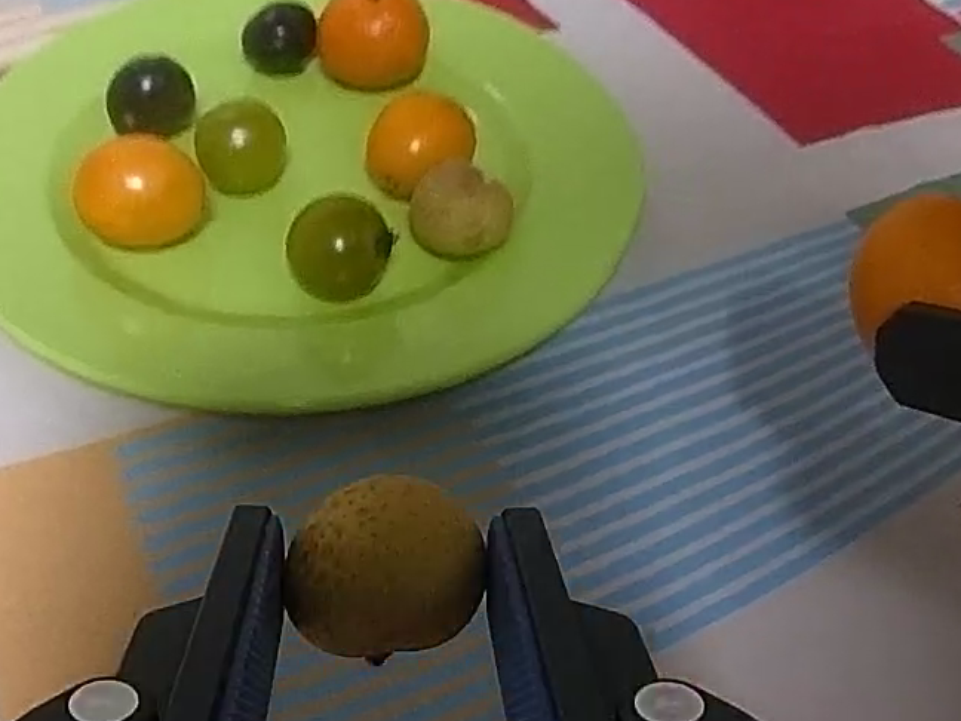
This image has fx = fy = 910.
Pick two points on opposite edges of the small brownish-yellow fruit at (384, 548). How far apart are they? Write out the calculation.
Real size: about 2.5 cm
Edge pixels: (384, 475), (384, 660)
Size in the image = 660 - 475 = 185 px
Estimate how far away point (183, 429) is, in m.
0.222
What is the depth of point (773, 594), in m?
0.192
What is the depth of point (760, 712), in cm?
17.1
